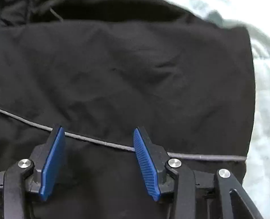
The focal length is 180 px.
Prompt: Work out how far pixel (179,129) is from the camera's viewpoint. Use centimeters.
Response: 14.2 cm

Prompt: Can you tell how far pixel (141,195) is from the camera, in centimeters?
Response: 12.8 cm

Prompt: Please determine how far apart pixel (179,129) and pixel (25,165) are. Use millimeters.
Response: 116 mm

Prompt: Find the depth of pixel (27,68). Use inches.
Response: 5.6 in

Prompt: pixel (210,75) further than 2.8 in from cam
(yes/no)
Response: Yes

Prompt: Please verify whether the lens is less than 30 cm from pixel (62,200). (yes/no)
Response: Yes

